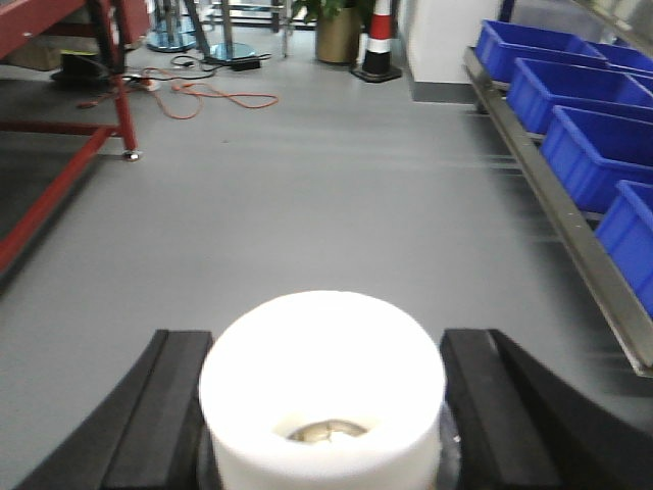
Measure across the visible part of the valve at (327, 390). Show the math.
True size: about 4.9 cm
Edge pixels: (199, 390), (444, 390)
Size in pixels = 444 - 199 = 245 px
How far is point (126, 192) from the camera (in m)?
2.042
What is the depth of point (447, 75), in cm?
274.0
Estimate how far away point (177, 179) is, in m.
2.133
